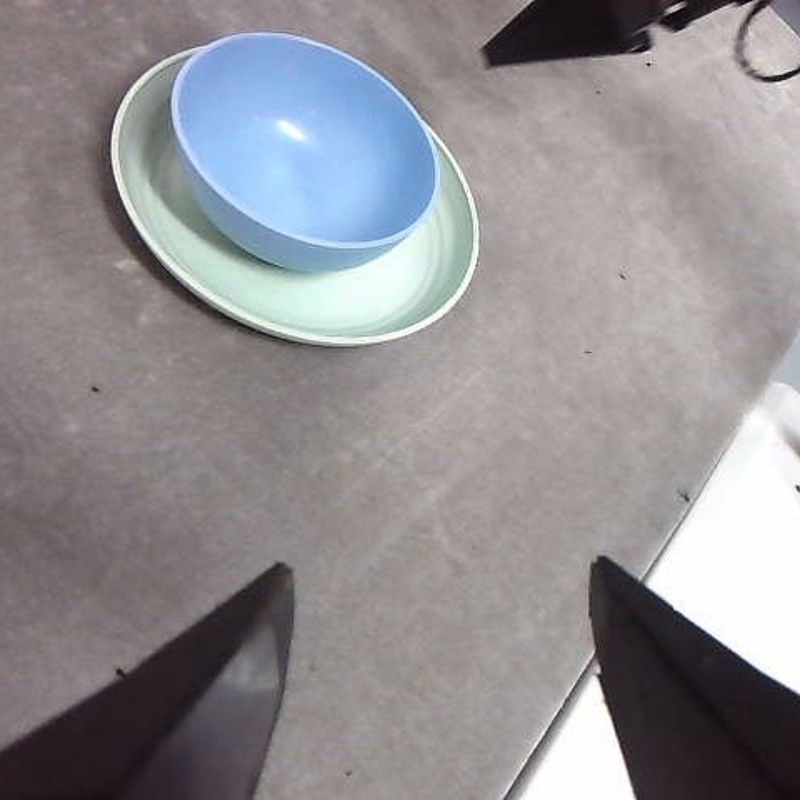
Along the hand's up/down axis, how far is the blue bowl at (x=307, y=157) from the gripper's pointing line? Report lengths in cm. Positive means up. 4.9
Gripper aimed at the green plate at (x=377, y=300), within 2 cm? nope
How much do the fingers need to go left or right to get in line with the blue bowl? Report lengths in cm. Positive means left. 8.1
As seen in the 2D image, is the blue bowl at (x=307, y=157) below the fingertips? nope
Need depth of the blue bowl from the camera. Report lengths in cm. 44.4
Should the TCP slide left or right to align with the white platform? right
